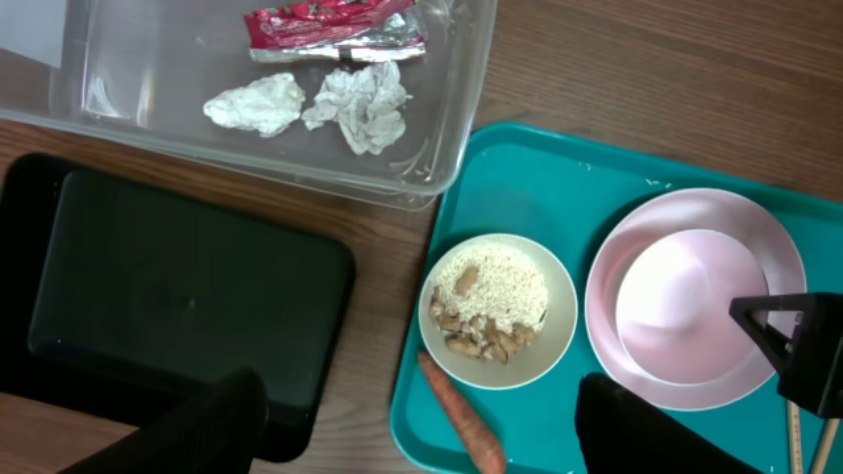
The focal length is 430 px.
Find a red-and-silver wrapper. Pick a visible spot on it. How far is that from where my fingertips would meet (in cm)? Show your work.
Where the fingertips would meet: pixel (418, 389), depth ~ 9.5 cm
Red-and-silver wrapper: pixel (358, 30), depth ~ 30.7 cm
Forward = object depth - fingertip depth = 30.7 - 9.5 = 21.2 cm
Right of the fingertips ~ -4.5 cm
Down from the fingertips ~ -18.3 cm
Total distance = sqrt(forward**2 + right**2 + down**2) = sqrt(21.2**2 + (-4.5)**2 + (-18.3)**2) = 28.4 cm
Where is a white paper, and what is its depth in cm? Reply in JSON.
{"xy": [45, 26], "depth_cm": 30.6}
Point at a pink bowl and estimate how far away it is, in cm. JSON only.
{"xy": [686, 210], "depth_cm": 35.3}
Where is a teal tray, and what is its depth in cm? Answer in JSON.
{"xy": [548, 186], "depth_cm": 36.0}
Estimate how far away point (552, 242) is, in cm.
36.4
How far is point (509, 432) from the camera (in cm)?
37.8
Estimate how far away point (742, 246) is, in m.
0.355
